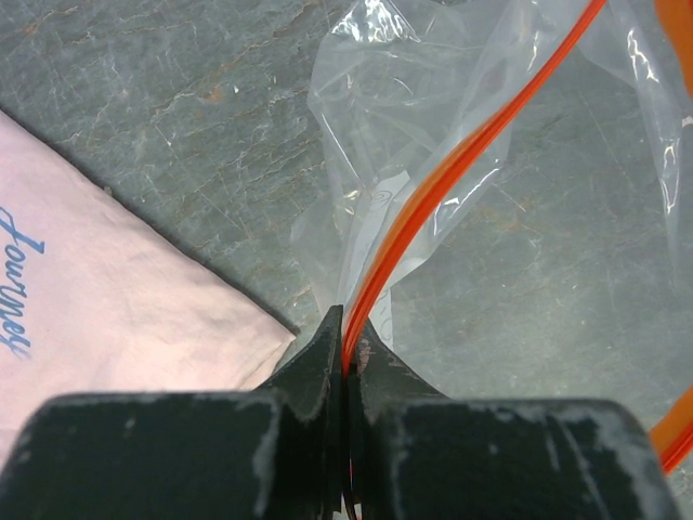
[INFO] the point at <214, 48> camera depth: 33.8 cm
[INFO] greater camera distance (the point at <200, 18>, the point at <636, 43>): The point at <200, 18>
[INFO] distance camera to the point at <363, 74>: 32.0 cm
